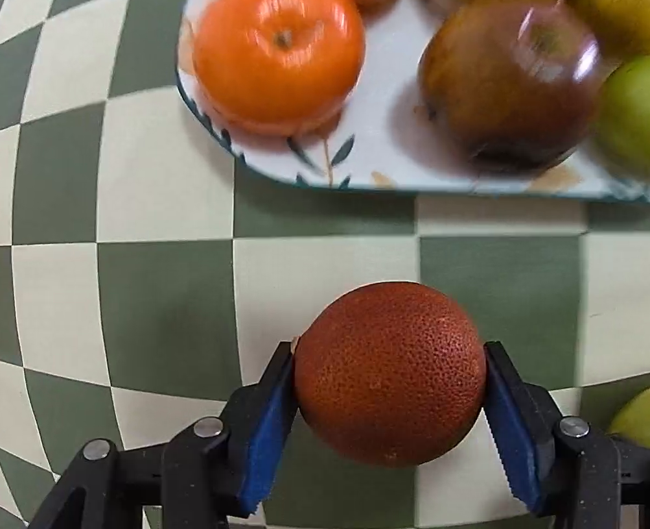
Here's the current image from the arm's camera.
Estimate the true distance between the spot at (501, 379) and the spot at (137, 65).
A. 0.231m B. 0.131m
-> A.
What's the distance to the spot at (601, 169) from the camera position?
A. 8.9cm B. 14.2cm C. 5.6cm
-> B.
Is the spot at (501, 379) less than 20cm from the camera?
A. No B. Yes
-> B.
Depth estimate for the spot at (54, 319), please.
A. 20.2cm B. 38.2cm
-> A.
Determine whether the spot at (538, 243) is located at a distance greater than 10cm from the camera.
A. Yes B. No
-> A.
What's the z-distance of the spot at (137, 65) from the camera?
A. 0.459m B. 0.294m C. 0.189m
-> C.
